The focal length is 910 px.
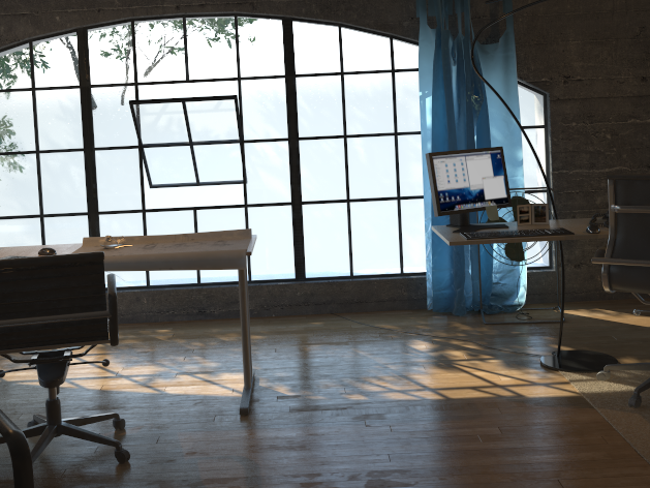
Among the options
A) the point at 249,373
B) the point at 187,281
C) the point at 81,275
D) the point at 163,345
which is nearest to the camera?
the point at 81,275

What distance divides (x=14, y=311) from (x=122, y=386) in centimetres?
130

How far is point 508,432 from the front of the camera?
387 cm

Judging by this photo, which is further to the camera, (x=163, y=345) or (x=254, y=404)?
(x=163, y=345)

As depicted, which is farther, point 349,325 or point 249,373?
point 349,325

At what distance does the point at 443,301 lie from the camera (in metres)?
5.95

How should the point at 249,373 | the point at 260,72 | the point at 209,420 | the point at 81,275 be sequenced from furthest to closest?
the point at 260,72 → the point at 249,373 → the point at 209,420 → the point at 81,275

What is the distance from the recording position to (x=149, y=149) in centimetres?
1953

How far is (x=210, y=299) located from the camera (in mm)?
6075

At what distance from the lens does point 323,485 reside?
3429 mm

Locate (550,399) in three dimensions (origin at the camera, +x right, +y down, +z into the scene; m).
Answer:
(1.02, 0.70, 4.26)

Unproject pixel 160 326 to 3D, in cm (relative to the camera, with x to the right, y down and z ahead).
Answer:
(-107, 53, 596)

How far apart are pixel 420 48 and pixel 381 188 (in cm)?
1133

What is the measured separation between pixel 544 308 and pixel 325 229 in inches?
448

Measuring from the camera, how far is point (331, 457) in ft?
12.1

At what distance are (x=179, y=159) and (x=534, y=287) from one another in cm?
1414

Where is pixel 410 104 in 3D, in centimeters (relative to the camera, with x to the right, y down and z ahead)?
(167, -270, 1764)

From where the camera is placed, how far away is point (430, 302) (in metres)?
5.98

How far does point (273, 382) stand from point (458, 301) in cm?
163

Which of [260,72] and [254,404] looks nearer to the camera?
[254,404]

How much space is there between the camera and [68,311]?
140 inches

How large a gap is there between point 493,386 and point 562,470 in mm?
1016

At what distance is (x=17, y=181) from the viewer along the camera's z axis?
20.8 meters
